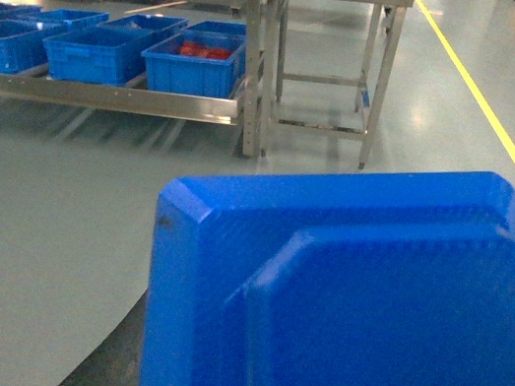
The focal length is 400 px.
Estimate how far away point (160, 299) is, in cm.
8.1
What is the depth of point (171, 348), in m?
0.073
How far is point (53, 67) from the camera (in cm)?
167.4
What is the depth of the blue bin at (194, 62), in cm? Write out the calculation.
Actual span: about 39.1 cm
Edges: (144, 57), (241, 68)
Span in pixels = sqrt((241 - 144)^2 + (68 - 57)^2) = 98 px
Distance from the camera = focal length * actual span / span in pixels = 400 * 39.1 / 98 = 159.6 cm
